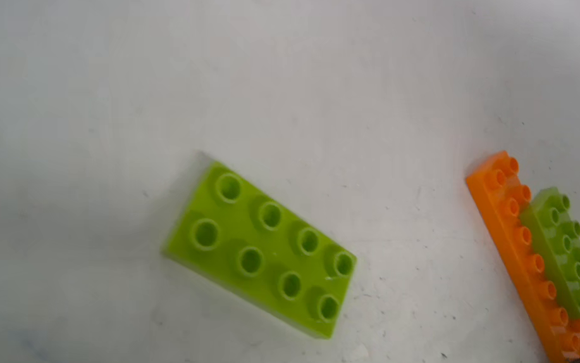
The distance from the camera to the surface at (388, 75) is 8.2 in.
The distance from the camera to the surface at (483, 354) is 7.8 in.
From the camera's viewpoint, the closer of the surface at (564, 227) and the surface at (248, 362) is the surface at (248, 362).
The range from the camera to the surface at (105, 2) is 5.7 in.
Of the surface at (164, 99) and the surface at (465, 330), the camera is closer to the surface at (164, 99).
A string stretched from the surface at (564, 227) to the surface at (388, 75) would measure 5.0 in.
